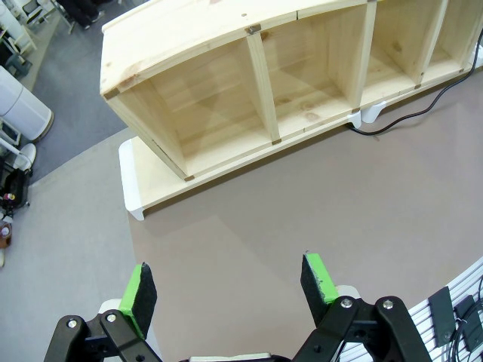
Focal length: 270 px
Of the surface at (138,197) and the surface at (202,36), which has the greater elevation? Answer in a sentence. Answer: It's the surface at (202,36).
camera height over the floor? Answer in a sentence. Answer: It's 0.530 meters up.
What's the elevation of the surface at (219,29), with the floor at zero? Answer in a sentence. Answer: It's 0.339 meters up.
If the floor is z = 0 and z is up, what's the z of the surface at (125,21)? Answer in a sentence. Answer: Its height is 0.341 meters.
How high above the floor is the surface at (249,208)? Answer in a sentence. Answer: It's 0.000 meters up.
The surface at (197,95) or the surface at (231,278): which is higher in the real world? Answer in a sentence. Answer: The surface at (197,95) is higher.
